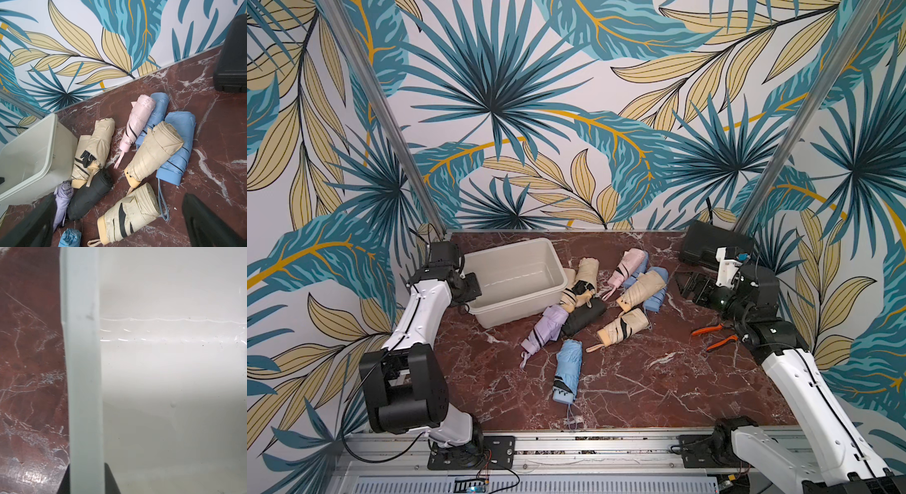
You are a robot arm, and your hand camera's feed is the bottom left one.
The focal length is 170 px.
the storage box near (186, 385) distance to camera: 9.3 in
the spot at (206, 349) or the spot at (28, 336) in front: the spot at (28, 336)
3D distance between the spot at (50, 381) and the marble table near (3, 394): 2.4 in
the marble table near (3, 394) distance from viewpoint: 7.2 in
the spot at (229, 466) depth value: 9.7 in
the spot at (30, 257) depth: 7.8 in
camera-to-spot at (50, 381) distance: 7.9 in
